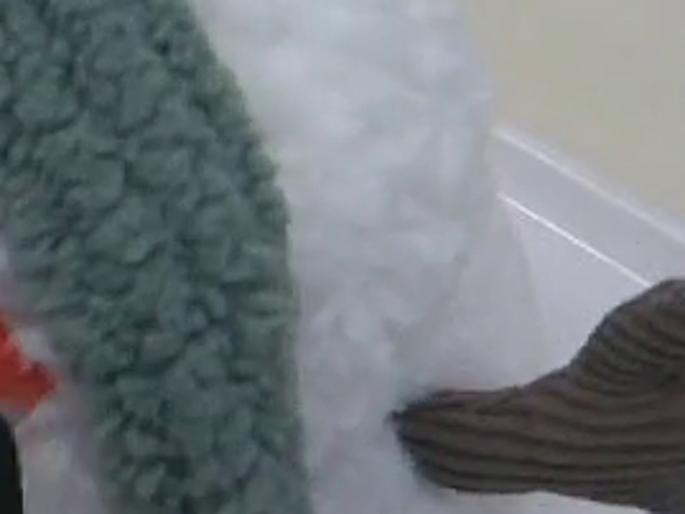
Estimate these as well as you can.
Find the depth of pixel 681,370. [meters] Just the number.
0.198
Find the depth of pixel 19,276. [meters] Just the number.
0.138
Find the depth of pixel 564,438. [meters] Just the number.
0.209
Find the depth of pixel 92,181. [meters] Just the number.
0.135
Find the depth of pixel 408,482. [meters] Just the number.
0.227
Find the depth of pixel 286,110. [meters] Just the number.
0.159
